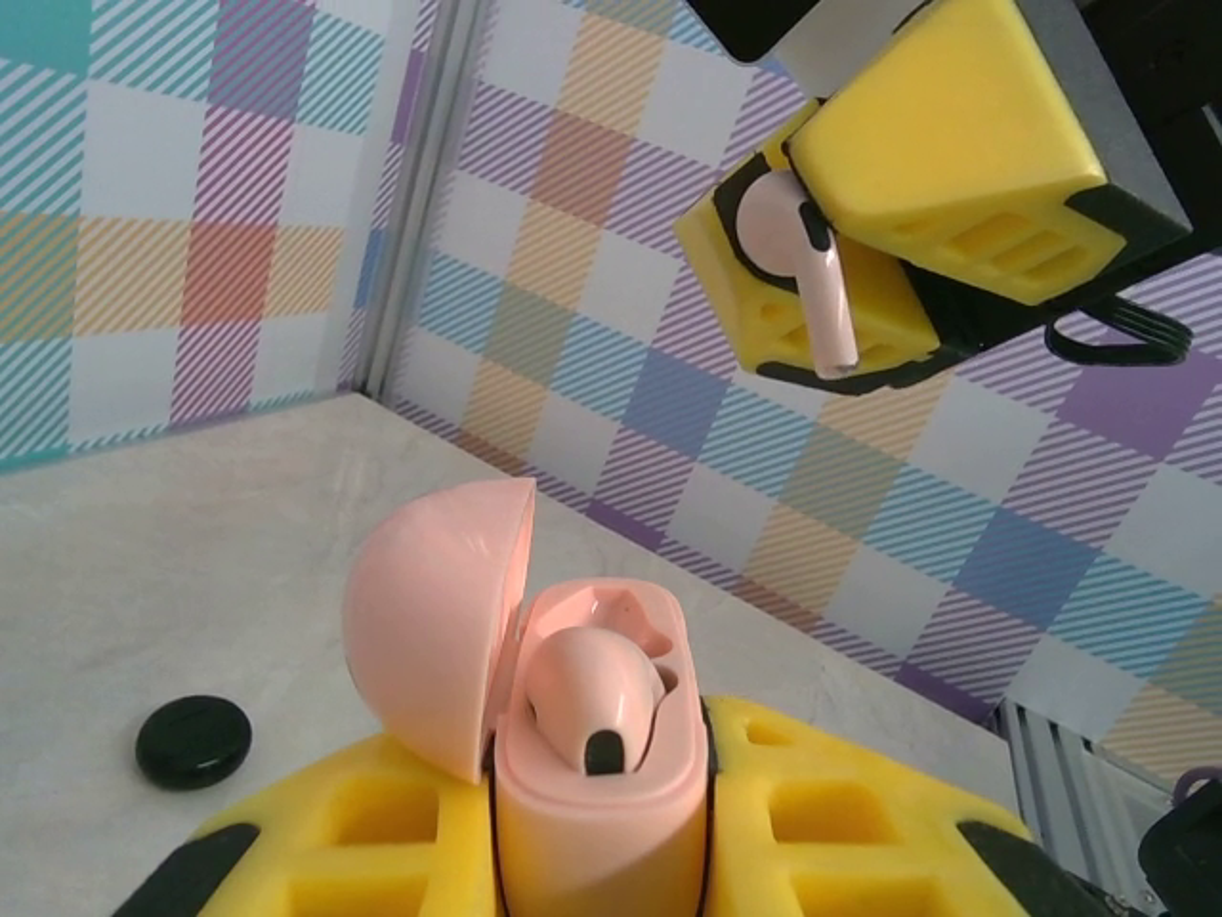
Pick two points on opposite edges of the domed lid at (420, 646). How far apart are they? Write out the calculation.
Real size ~ 2.6 cm
Edges: (398, 738), (462, 484)
Apparent size = sqrt((462 - 398)**2 + (738 - 484)**2) = 262 px
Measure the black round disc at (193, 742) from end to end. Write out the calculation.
Real size ~ 4.6 cm
Edges: (193, 696), (193, 789)
Apparent size = 789 - 696 = 93 px
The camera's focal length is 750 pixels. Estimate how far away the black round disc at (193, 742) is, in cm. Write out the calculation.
Distance from the camera = focal length * real size / apparent size = 750 * 4.6 / 93 = 37.1 cm
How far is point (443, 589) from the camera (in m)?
0.064
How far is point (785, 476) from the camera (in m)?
0.726
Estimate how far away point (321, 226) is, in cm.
71.2
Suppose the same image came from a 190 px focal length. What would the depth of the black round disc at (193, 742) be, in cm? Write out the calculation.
Distance from the camera = focal length * real size / apparent size = 190 * 4.6 / 93 = 9.4 cm
